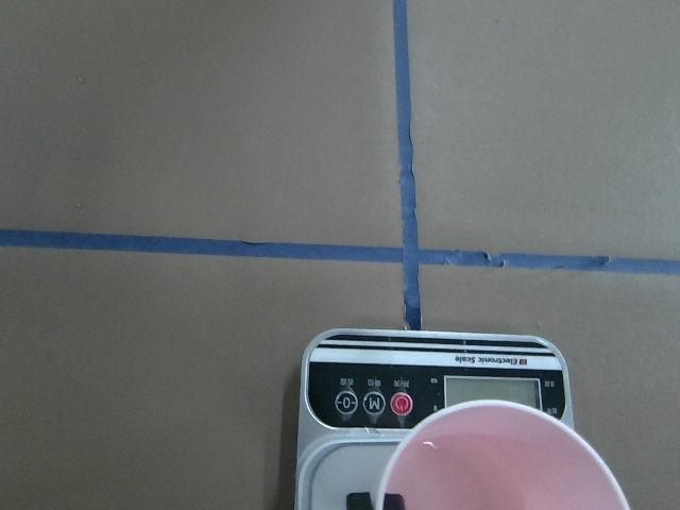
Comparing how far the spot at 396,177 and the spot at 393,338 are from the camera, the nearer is the spot at 393,338.
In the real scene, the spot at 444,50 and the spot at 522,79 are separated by six centimetres, point to point.
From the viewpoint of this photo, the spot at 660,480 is twenty-nine centimetres away.
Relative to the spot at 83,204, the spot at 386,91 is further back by five centimetres.
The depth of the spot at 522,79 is thirty-five centimetres.
